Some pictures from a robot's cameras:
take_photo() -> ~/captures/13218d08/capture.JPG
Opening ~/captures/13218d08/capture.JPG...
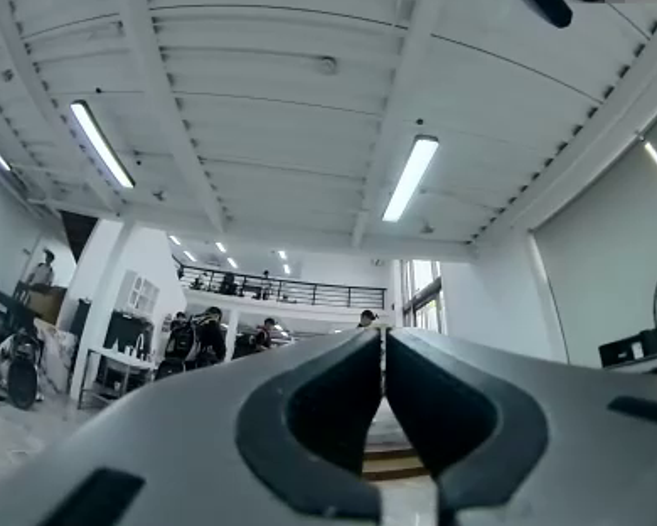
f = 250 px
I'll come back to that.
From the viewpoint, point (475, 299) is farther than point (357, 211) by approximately 0.63 m.
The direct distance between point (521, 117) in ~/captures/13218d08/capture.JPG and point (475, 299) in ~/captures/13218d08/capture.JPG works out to 2.88 m.
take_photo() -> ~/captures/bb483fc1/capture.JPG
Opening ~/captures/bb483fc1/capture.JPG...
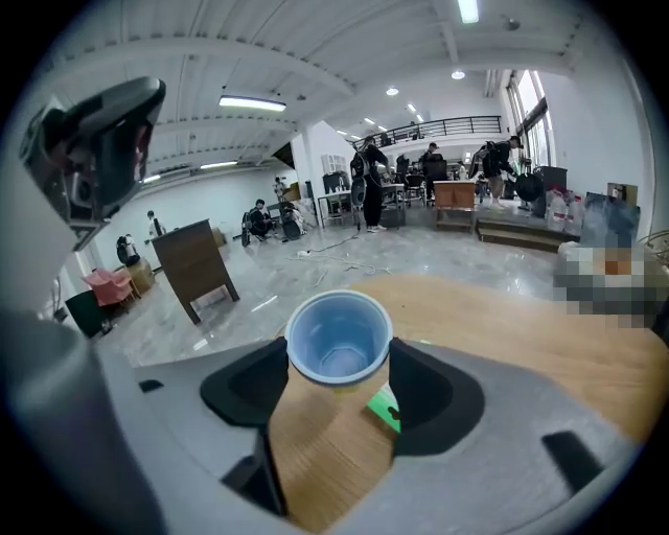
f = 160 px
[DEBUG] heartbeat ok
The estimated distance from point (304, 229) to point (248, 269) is 2.11 m.
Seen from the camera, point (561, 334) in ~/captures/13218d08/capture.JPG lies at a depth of 2.14 m.
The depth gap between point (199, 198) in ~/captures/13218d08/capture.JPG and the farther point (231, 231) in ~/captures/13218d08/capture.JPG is 0.71 m.
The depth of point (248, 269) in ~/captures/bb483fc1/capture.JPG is 2.07 m.
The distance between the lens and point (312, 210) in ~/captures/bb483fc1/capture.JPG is 4.09 m.
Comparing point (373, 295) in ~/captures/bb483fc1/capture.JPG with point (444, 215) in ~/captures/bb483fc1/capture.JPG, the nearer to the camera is point (373, 295) in ~/captures/bb483fc1/capture.JPG.
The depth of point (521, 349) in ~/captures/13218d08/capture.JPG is 2.59 m.
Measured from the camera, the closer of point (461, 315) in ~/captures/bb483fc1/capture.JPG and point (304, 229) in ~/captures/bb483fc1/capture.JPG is point (461, 315) in ~/captures/bb483fc1/capture.JPG.
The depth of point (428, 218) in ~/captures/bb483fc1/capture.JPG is 2.58 m.
